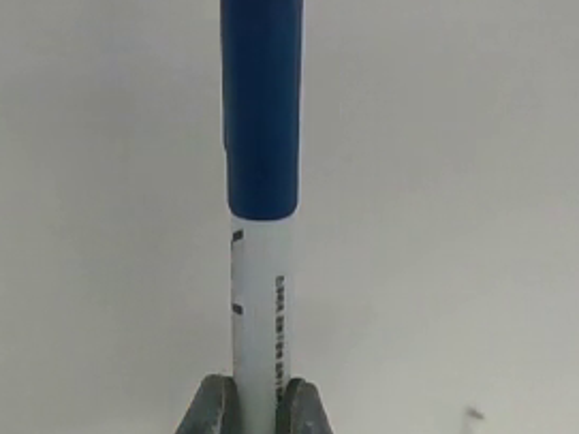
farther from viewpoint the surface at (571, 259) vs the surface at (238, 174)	the surface at (571, 259)
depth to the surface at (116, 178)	25 centimetres
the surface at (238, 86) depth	12 centimetres
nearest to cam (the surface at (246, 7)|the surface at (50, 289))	the surface at (246, 7)
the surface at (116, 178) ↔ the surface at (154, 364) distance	6 centimetres
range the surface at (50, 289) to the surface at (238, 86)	14 centimetres
